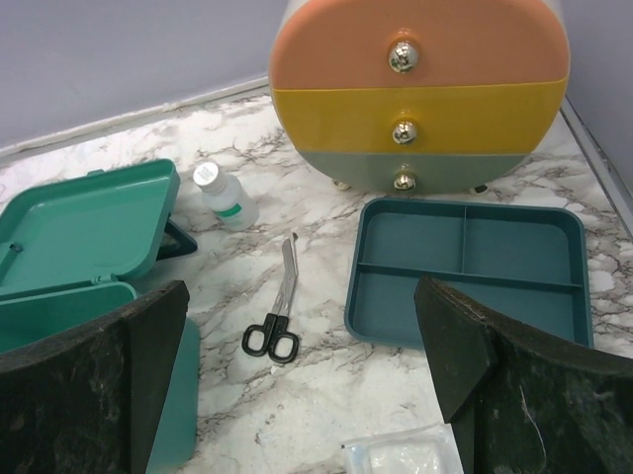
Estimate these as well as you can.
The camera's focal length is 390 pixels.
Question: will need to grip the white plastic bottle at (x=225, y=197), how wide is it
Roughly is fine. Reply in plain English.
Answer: My estimate is 43mm.

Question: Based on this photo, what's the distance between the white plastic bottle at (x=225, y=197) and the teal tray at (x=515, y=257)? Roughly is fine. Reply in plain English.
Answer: Roughly 309mm in a straight line.

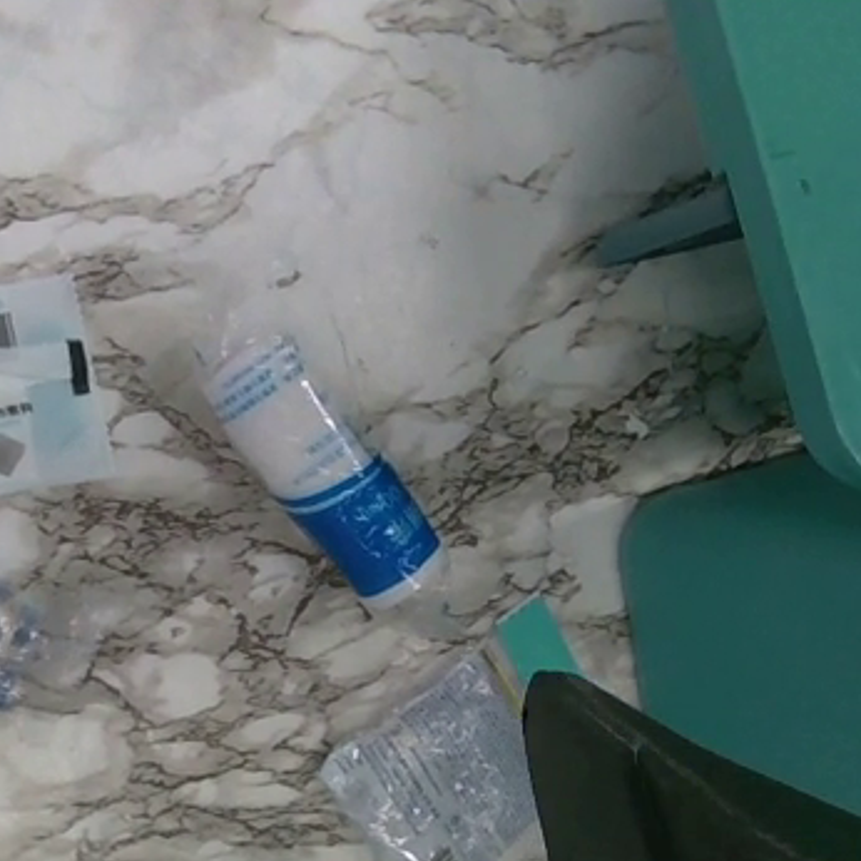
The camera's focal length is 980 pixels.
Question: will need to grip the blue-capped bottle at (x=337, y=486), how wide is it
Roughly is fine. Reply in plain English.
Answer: My estimate is 29mm.

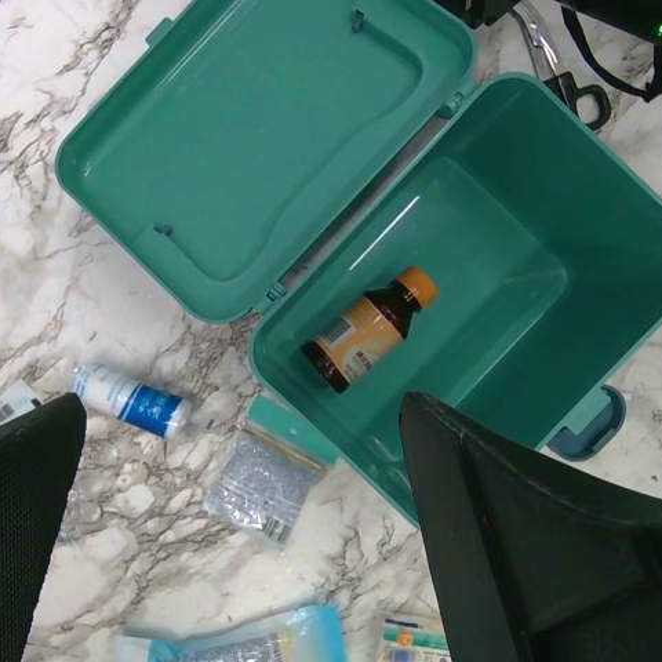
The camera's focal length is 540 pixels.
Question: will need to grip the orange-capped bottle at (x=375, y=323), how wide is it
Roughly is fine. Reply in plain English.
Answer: My estimate is 40mm.

